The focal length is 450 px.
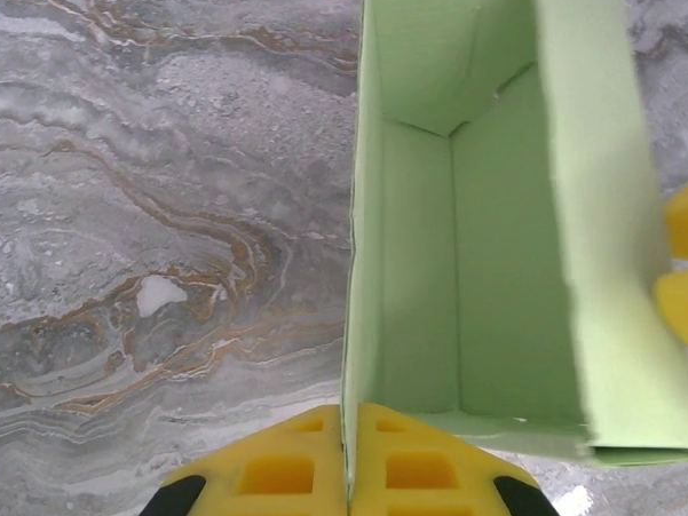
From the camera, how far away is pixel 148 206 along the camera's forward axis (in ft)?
0.71

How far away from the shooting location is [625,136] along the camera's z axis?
0.13 meters

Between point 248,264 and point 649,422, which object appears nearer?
point 649,422

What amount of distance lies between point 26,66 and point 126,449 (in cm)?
19.9

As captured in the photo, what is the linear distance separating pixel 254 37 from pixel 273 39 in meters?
0.01

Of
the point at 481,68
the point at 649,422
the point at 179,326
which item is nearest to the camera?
the point at 649,422

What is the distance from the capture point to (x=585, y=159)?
0.398 ft

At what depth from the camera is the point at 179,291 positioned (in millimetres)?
204

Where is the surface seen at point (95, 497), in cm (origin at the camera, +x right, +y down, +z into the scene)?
(-10.0, 9.6, 17.7)

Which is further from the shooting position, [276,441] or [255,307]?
[255,307]

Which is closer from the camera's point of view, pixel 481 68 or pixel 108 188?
pixel 481 68

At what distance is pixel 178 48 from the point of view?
0.798ft

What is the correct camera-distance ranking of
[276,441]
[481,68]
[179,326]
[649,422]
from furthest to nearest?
[179,326] → [481,68] → [649,422] → [276,441]

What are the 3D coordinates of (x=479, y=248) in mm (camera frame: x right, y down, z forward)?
(59, -4, 196)

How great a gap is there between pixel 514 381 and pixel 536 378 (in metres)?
0.01

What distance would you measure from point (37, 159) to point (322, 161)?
0.14 m

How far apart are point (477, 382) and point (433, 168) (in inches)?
4.08

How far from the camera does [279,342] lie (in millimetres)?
202

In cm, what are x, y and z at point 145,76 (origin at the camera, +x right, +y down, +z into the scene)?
(-10.5, -9.6, 23.6)

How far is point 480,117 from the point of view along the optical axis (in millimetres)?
202

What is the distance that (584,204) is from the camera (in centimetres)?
11.7

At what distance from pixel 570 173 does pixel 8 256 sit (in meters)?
0.23

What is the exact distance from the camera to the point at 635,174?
0.13 meters
